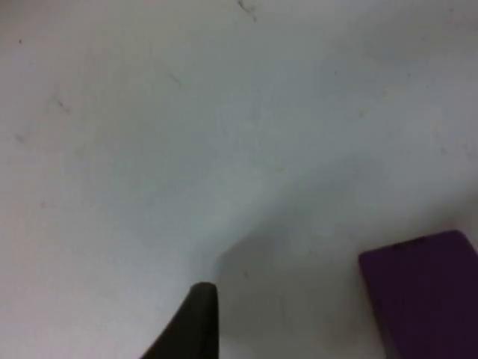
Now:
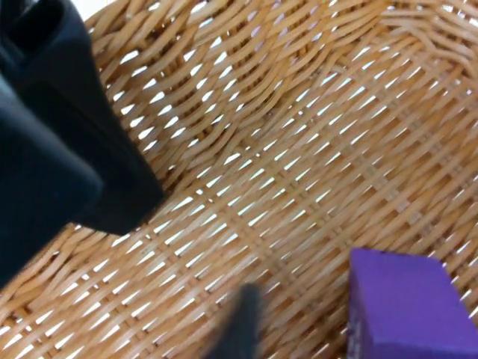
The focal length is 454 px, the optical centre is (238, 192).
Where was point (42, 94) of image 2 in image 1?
out of view
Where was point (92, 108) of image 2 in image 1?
out of view
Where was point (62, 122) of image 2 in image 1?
out of view
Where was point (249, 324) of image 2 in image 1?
on the gripper
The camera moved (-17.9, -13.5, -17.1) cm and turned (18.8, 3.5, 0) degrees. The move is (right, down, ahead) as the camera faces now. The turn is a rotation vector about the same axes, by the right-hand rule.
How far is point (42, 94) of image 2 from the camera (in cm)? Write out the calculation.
Match in image 1: out of view, so can't triangulate
Estimated depth ≈ 12.3 cm
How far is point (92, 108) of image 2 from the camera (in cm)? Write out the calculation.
Match in image 1: out of view, so can't triangulate
Estimated depth ≈ 13.4 cm
